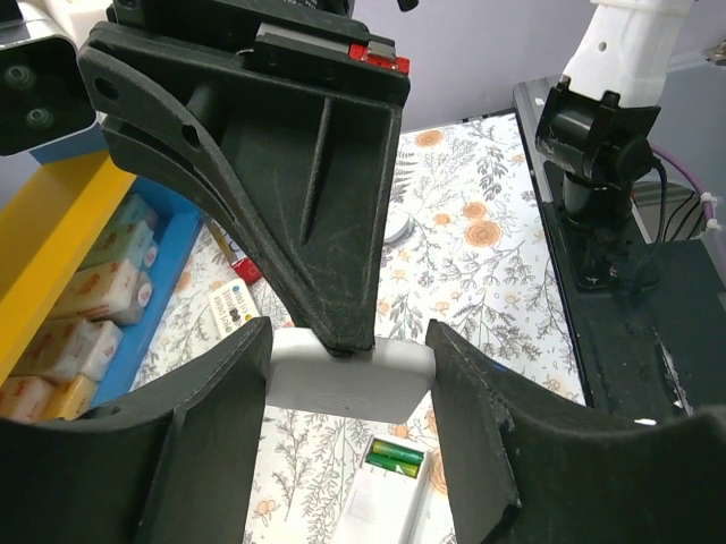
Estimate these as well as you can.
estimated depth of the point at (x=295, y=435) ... 16.2in
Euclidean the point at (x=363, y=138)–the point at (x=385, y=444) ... 11.4in
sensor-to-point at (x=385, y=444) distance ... 14.5in
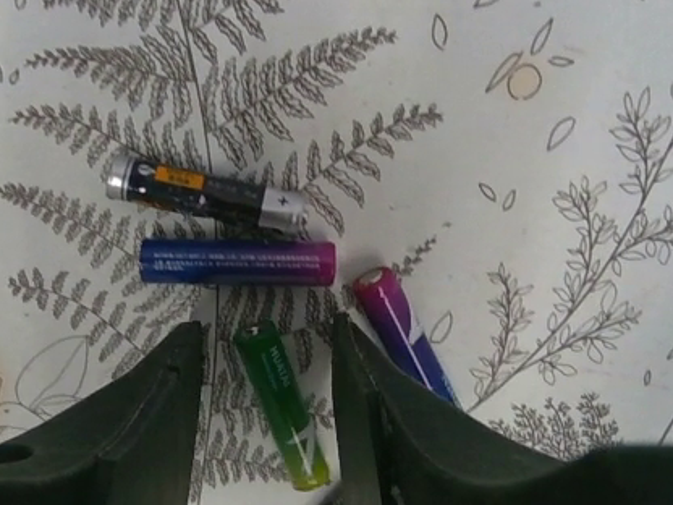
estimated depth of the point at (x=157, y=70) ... 5.2in
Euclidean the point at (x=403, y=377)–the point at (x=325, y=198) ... 2.0in
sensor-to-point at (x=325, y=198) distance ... 5.6in
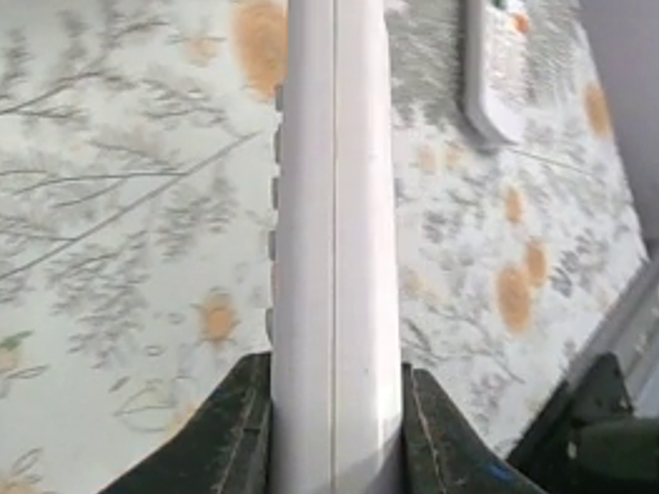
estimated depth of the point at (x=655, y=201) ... 30.9in
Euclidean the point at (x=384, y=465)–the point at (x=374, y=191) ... 1.6in
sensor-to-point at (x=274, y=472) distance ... 4.5in
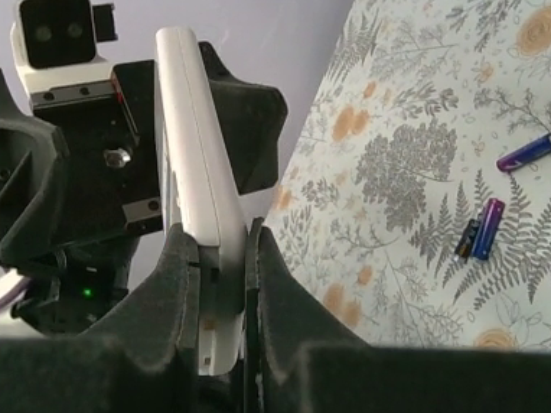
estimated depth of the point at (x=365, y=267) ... 21.1in
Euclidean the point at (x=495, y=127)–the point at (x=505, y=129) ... 0.4in
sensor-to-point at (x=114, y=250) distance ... 14.1in
